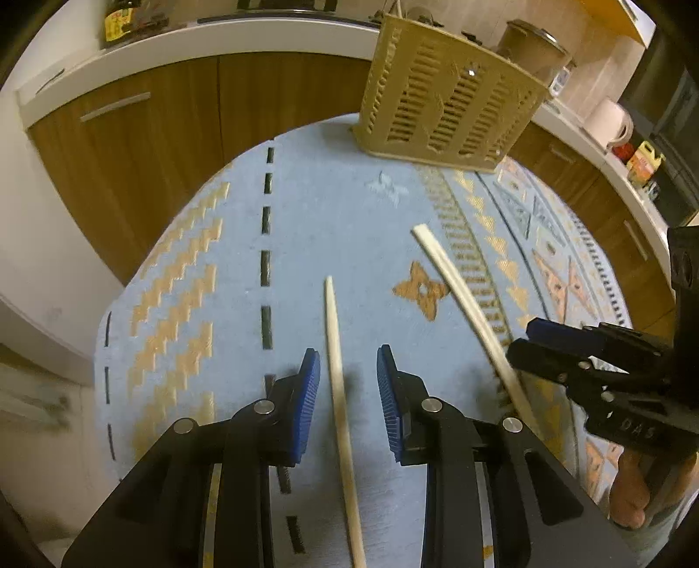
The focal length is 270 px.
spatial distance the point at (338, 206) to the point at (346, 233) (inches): 1.1
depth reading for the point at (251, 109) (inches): 12.8
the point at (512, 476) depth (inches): 1.8
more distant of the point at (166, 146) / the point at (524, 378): point at (166, 146)
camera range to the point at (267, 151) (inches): 8.7
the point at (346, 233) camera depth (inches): 7.5
